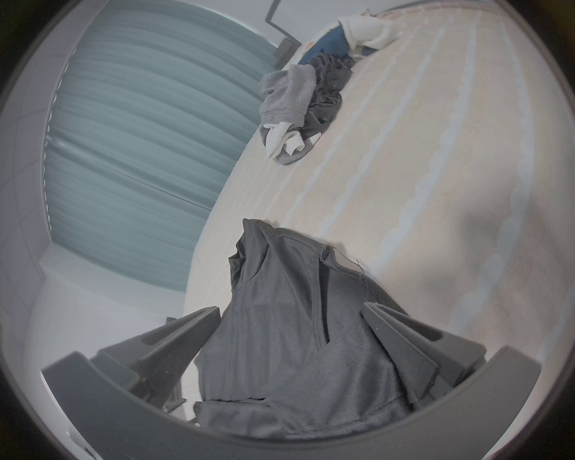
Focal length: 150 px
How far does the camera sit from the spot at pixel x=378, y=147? about 15.0 cm
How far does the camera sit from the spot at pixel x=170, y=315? about 176.4 cm
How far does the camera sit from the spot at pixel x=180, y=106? about 96.7 cm
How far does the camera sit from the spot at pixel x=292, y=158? about 29.0 cm
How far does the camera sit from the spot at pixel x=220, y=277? about 44.6 cm
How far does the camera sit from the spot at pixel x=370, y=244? about 13.0 cm
